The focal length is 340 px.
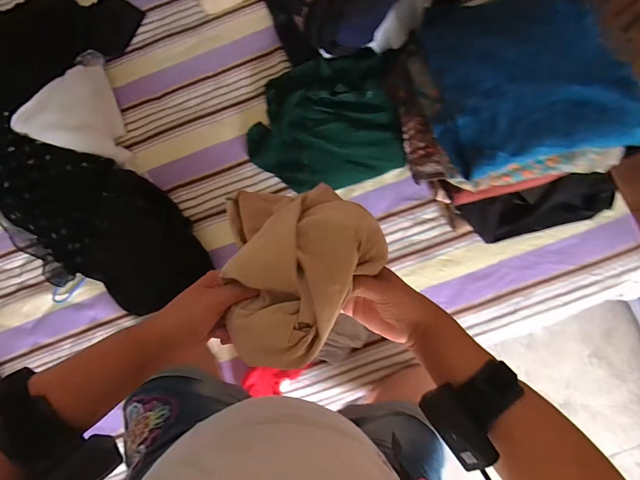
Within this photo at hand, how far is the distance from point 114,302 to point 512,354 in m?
1.158

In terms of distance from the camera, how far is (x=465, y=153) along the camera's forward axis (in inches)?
22.66

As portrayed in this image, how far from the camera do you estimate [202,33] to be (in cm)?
89.9

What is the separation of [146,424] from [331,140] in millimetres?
628

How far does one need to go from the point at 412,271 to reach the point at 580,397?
2.773ft

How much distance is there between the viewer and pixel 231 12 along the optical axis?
0.889 m

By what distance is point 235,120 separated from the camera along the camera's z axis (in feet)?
2.722

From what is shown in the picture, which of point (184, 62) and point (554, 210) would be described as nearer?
point (554, 210)

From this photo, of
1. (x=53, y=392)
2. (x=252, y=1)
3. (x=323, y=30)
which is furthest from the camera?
(x=252, y=1)

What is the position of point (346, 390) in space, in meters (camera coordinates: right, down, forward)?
(0.058, 0.328, 0.740)

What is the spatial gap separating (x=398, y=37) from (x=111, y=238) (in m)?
0.794

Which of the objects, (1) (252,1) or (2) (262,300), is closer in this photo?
(2) (262,300)

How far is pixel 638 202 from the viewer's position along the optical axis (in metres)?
0.870

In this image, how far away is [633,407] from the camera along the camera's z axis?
3.475 ft

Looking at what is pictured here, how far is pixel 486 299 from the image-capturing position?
73.0 centimetres

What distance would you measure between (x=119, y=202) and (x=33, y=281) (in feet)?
1.020

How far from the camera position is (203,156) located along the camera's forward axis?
0.836m

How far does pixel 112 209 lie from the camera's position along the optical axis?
0.785m

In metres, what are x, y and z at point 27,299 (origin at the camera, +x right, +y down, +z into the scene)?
(-0.712, 0.145, 0.825)

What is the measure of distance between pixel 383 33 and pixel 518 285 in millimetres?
609

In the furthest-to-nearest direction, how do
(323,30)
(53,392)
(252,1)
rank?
(252,1), (323,30), (53,392)

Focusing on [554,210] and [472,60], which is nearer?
[472,60]

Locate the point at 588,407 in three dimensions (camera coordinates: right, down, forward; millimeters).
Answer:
(859, 536, 1085)
